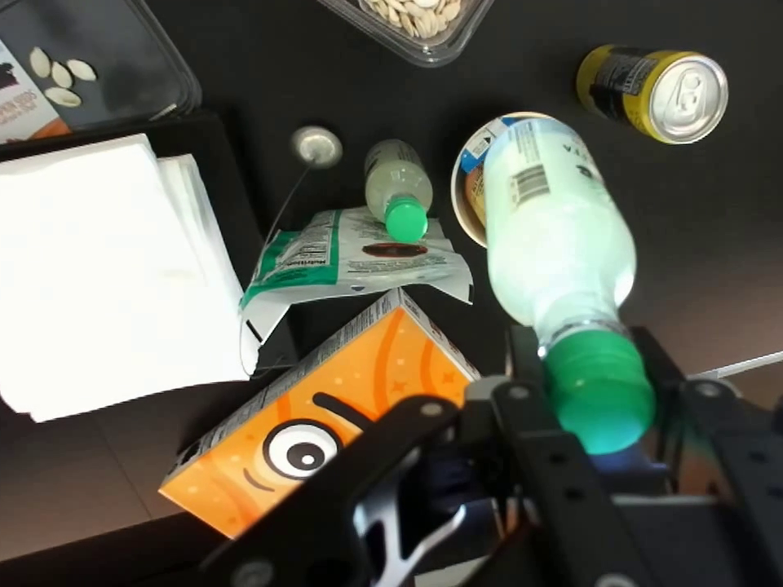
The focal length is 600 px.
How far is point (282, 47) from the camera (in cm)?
45.9
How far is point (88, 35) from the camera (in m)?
0.43
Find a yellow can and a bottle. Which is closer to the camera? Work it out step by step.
Yellow can: at (656, 90), depth ≈ 38.2 cm
Bottle: at (563, 255), depth ≈ 19.1 cm
Depths: 19.1 < 38.2
Answer: bottle
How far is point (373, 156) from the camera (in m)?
0.47
